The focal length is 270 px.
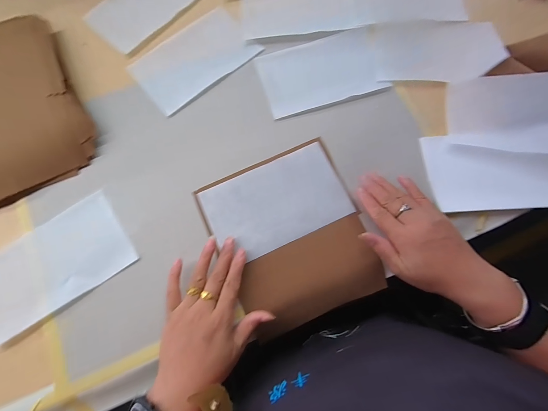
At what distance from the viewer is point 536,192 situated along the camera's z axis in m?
0.352

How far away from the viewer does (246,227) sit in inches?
13.58

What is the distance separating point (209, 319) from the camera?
28.3cm

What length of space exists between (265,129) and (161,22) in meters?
0.239

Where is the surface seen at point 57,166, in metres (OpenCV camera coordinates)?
(-0.284, -0.051, 0.349)

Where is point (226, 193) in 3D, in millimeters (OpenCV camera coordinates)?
(-64, -16, 357)

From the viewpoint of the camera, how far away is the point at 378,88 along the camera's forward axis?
390mm

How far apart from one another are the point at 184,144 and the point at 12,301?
284mm

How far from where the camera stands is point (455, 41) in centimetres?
38.9

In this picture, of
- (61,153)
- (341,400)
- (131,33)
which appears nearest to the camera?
(341,400)

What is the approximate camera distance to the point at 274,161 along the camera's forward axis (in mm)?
366

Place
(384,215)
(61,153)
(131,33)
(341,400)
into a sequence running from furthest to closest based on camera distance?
(131,33)
(61,153)
(384,215)
(341,400)

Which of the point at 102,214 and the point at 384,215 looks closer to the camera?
the point at 384,215

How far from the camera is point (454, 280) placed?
0.274m

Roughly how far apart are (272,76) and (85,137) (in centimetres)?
27.3

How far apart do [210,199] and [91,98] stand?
0.225 meters

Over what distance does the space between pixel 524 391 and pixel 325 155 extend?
29.1 centimetres

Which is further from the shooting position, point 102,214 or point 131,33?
point 131,33

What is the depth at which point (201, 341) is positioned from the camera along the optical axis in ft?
0.899

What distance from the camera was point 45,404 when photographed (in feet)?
0.960

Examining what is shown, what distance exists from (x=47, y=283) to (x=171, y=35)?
15.32 inches

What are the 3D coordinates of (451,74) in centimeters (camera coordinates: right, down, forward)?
(26.3, -19.3, 39.4)

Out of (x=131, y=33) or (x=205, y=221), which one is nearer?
(x=205, y=221)
